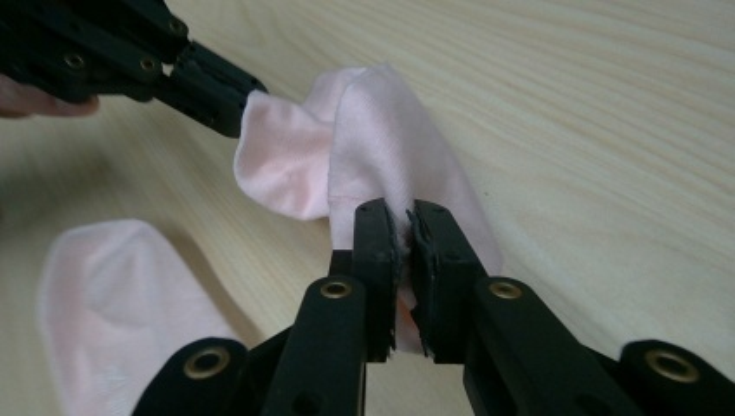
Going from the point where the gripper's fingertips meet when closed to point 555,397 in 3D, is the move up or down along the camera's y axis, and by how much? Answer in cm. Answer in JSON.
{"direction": "down", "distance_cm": 1.7}

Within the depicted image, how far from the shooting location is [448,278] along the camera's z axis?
7.3 cm

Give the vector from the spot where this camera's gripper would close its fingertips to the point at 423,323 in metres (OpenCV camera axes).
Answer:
(0.003, 0.018, -0.034)

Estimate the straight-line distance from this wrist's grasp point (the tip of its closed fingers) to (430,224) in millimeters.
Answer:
27

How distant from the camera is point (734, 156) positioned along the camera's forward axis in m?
0.151

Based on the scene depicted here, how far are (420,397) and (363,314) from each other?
0.093 m

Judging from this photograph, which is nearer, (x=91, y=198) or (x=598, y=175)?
(x=598, y=175)

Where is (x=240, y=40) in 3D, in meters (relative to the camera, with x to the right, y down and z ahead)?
(-0.089, -0.118, 0.265)

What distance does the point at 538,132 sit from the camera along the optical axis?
0.578 ft

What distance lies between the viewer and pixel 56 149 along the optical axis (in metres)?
0.256

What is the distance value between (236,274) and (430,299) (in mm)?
128

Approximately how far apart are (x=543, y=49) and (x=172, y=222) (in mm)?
218

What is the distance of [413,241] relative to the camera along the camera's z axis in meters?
0.088

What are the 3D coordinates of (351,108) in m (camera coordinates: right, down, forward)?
(-0.005, -0.030, 0.114)

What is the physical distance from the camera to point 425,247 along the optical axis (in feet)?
0.263

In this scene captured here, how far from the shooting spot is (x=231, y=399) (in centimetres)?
4.9

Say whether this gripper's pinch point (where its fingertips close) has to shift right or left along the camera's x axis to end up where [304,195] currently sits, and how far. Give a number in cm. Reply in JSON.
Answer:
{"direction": "left", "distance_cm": 3.4}

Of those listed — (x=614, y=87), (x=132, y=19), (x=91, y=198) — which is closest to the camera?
(x=132, y=19)

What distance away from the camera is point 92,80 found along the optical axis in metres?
0.136

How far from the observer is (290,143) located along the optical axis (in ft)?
0.496

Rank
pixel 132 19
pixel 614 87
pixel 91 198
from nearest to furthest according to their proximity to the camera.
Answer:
1. pixel 132 19
2. pixel 614 87
3. pixel 91 198

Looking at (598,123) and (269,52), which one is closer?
(598,123)

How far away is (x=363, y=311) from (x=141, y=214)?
0.635 feet

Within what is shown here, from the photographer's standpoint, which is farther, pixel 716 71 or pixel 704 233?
pixel 716 71

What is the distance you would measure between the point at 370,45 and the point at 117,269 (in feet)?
0.600

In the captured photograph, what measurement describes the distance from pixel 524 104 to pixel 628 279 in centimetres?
9.2

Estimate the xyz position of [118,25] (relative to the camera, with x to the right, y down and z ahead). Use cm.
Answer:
(-10.2, -7.5, 15.4)
